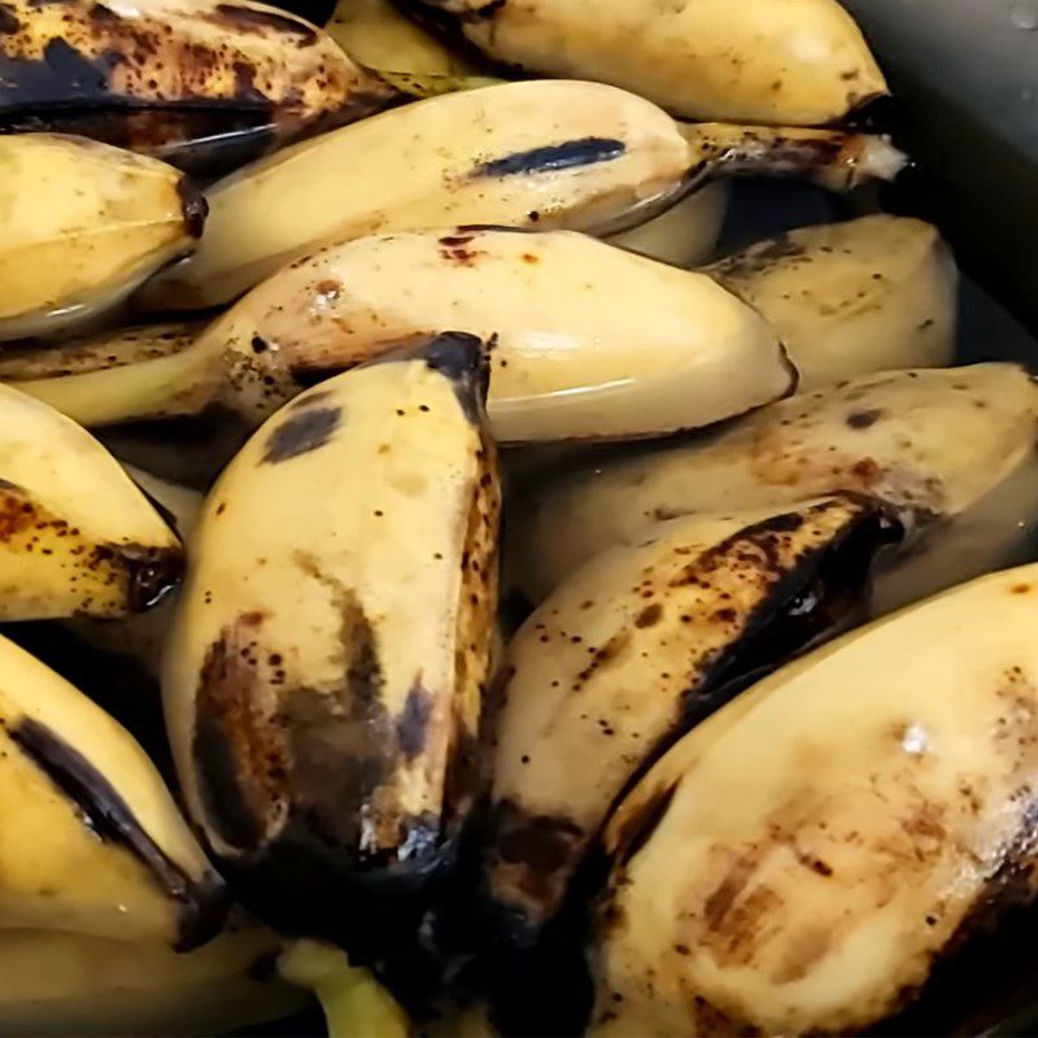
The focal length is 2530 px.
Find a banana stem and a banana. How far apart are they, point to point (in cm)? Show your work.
Banana stem: pixel (789, 153), depth ≈ 48.4 cm
Banana: pixel (489, 174), depth ≈ 44.8 cm
Offset in the image plane ≈ 5.8 cm
Depth offset = 48.4 − 44.8 = 3.6 cm
Total distance = √(offset in the image plane² + depth offset²) = √(5.8² + 3.6²) = 6.8 cm
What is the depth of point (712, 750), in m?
0.370
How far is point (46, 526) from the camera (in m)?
0.379
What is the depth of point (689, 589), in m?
0.395
